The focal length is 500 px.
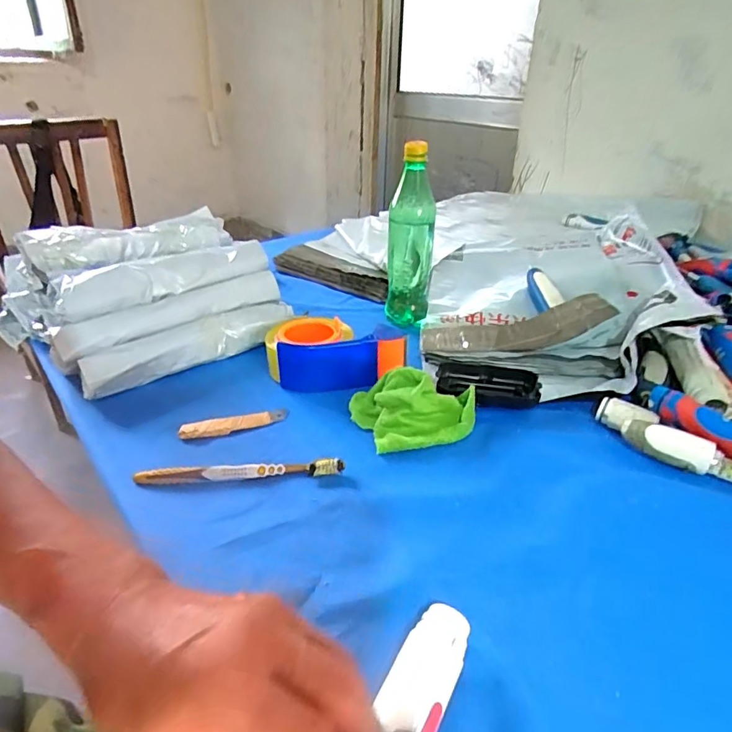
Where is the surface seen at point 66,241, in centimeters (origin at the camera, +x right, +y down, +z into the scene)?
(-38.1, -15.9, 63.2)

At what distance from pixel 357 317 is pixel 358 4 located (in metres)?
1.974

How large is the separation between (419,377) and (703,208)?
2.851 feet

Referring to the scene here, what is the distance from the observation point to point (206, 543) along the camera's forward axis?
0.404 m

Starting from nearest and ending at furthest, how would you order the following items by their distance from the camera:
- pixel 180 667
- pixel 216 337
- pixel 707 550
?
pixel 180 667
pixel 707 550
pixel 216 337

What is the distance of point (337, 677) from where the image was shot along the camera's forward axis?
8.43 inches

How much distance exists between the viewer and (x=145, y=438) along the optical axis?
1.653 feet

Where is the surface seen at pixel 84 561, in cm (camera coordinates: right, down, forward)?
(-15.0, 10.4, 26.5)

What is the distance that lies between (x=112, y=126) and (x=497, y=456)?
1294mm

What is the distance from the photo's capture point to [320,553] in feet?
1.277

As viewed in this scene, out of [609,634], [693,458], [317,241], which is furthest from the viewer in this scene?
[317,241]

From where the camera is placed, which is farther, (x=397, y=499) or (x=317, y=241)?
(x=317, y=241)

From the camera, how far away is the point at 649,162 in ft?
3.621

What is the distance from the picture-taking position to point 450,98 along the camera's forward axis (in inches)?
69.05

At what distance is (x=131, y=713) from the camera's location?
0.210 meters

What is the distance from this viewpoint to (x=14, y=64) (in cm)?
195.8

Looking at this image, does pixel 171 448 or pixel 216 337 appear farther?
pixel 216 337

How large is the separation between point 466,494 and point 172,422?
1.012ft

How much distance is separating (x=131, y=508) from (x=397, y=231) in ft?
1.499

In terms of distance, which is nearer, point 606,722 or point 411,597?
point 606,722

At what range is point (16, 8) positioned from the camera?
1989 millimetres

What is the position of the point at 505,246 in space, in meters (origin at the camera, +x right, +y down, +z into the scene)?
(0.247, -0.211, 0.879)

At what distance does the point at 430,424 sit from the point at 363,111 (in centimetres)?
199.0
